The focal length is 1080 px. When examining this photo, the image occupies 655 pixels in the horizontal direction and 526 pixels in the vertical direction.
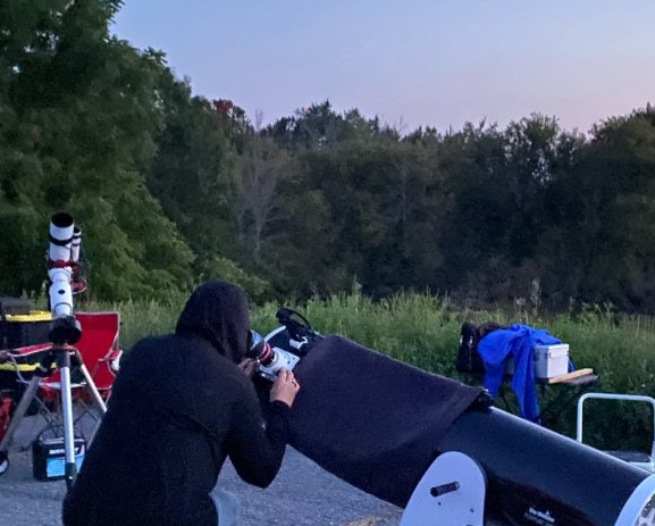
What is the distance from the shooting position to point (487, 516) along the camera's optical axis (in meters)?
3.31

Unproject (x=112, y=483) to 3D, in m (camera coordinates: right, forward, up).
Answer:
(-0.69, 3.45, -0.71)

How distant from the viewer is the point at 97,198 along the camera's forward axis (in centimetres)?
2829

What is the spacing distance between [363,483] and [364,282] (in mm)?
30988

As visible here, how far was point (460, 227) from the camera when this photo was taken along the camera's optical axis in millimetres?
34626

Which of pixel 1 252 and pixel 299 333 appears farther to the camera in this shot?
pixel 1 252

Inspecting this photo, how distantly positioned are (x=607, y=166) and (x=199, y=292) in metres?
30.4

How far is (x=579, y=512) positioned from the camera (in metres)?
3.08

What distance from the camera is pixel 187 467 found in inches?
135

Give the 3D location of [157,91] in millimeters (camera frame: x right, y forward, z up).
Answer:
(-4939, 32032, 4972)

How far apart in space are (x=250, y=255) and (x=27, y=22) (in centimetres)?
1067

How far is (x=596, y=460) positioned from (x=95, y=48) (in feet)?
89.1

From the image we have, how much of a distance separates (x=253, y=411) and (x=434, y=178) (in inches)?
1271

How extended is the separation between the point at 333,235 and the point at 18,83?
35.6 feet

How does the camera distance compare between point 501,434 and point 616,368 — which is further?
point 616,368

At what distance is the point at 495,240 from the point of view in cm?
3429

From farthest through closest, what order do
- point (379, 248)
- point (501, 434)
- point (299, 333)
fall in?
point (379, 248)
point (299, 333)
point (501, 434)

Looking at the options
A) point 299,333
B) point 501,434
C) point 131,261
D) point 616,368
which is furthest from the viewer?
point 131,261

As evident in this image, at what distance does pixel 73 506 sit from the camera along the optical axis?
3.53 metres

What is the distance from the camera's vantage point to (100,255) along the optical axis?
89.2 ft

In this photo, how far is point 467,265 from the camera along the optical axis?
33.8m

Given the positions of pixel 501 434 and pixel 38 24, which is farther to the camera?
pixel 38 24

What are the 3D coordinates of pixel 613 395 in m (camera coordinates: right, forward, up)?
(1.68, 6.20, -0.78)
